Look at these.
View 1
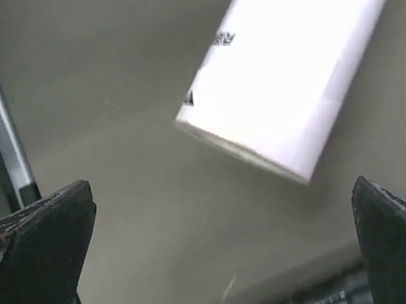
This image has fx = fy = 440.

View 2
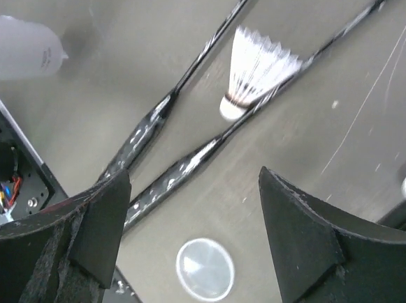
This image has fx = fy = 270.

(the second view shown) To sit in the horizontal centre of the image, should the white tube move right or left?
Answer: Right
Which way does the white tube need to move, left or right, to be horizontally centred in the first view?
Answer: Left
